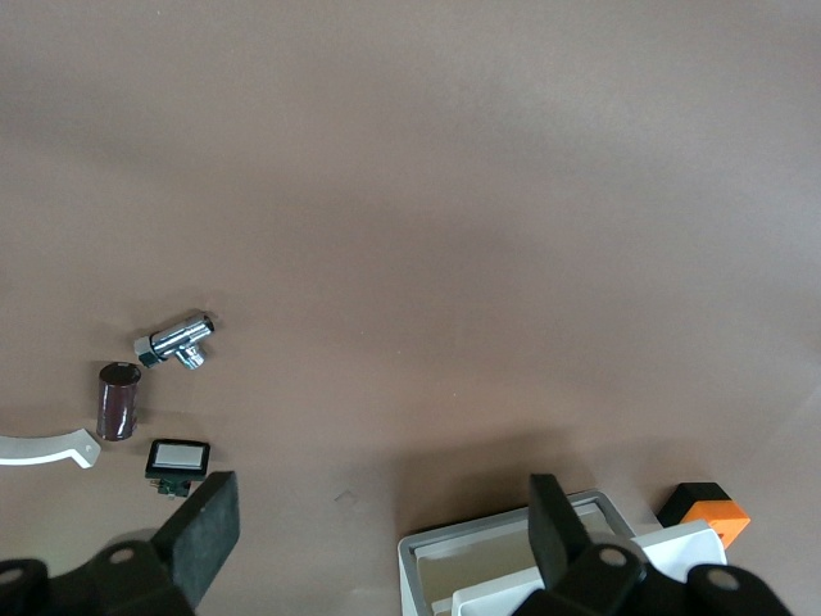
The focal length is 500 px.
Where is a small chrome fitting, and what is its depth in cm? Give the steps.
Pixel: (178, 342)
Opposite edges: (142, 364), (209, 335)
Apparent size = sqrt((209 - 142)**2 + (364 - 335)**2) = 73 px
Actual size ~ 5.6 cm
Distance from the camera = focal length * actual size / apparent size = 500 * 5.6 / 73 = 38.4 cm
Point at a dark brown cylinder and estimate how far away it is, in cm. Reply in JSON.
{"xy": [119, 399], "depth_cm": 39.3}
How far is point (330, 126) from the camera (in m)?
0.35
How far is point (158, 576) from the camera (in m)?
0.10
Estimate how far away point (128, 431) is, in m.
0.41
